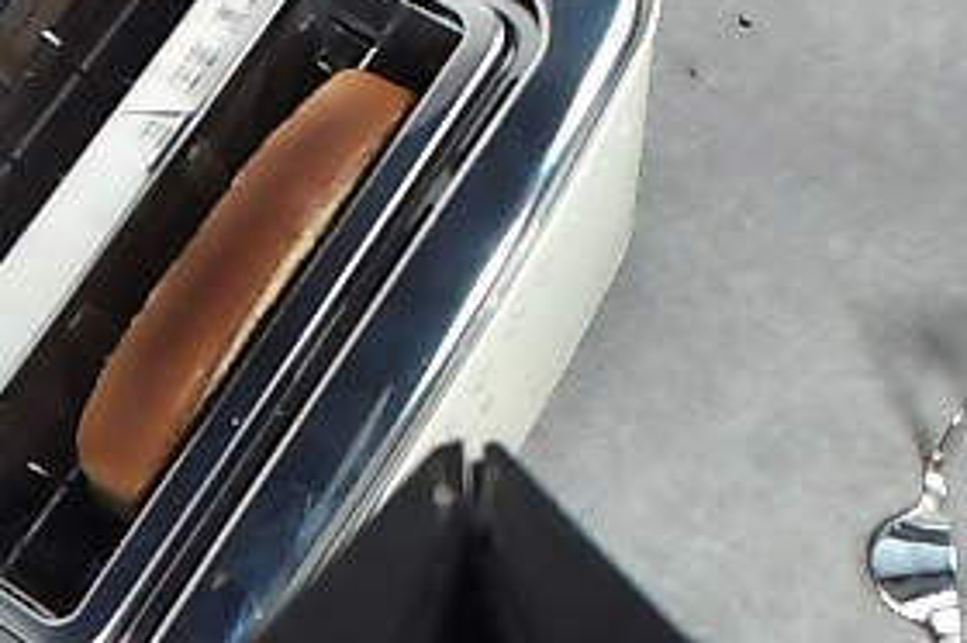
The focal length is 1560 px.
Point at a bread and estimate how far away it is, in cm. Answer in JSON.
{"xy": [309, 167], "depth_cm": 30.0}
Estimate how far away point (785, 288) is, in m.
0.484
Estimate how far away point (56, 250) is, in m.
0.313
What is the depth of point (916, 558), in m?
0.454
